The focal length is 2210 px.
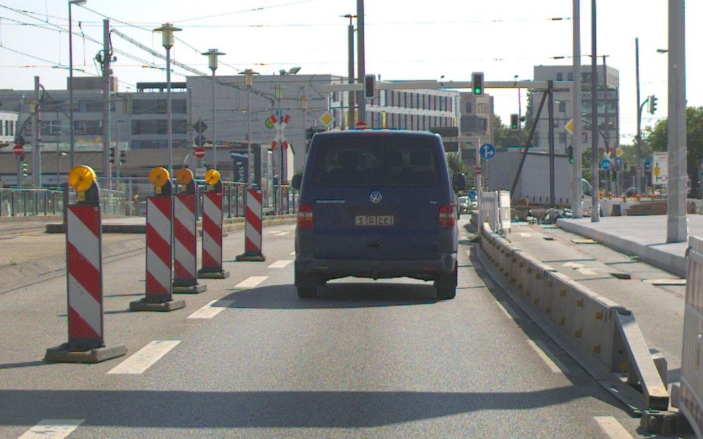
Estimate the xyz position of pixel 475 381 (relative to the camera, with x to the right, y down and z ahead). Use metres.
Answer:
(0.86, 1.12, 15.33)

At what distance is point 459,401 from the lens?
46.1 feet

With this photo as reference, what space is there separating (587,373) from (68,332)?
5.52 metres

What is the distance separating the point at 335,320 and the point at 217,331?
6.50 ft

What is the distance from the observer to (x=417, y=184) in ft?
80.2

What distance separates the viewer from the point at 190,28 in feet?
166

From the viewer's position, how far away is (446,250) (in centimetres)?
2445

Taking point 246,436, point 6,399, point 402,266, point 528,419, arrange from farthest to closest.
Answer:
point 402,266, point 6,399, point 528,419, point 246,436

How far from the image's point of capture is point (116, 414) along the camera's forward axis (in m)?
13.2

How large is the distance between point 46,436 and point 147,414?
122 centimetres

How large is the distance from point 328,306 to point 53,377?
8.12 m

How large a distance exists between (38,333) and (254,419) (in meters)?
6.53

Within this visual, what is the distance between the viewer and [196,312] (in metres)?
22.3

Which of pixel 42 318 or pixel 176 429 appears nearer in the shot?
pixel 176 429

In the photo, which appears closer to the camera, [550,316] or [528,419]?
[528,419]

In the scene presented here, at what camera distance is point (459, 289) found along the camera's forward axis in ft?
82.3

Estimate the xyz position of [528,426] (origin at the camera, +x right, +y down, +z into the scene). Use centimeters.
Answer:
(101, 118, 1270)

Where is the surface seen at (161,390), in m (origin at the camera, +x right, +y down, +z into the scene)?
(-1.24, 1.11, 14.48)

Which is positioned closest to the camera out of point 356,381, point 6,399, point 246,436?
point 246,436

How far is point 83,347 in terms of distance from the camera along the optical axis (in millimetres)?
16964

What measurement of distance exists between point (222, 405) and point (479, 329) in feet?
22.2

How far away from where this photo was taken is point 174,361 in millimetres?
16724

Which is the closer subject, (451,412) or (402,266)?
(451,412)
